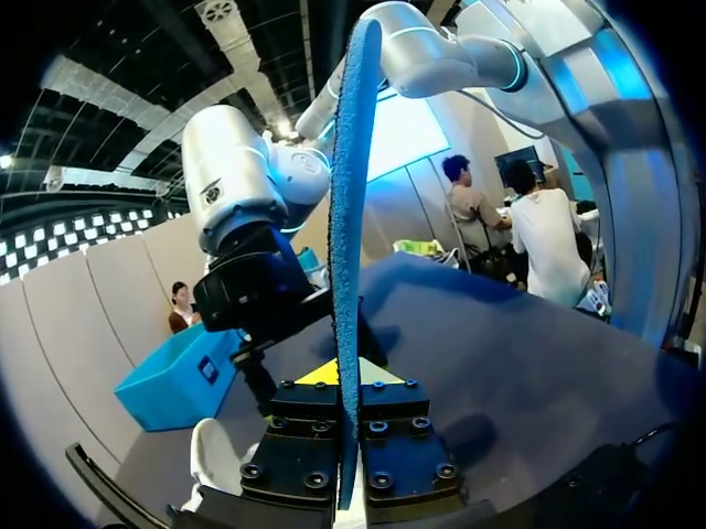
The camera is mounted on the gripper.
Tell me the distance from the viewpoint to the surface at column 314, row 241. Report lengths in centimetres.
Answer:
231.3 centimetres
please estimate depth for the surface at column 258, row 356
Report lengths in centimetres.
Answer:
19.4 centimetres
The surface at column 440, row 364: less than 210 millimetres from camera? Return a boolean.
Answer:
false
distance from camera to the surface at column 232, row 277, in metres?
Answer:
0.141 metres
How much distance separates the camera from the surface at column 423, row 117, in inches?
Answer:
55.8 inches
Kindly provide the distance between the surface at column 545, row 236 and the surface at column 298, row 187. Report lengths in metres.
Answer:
1.225 metres
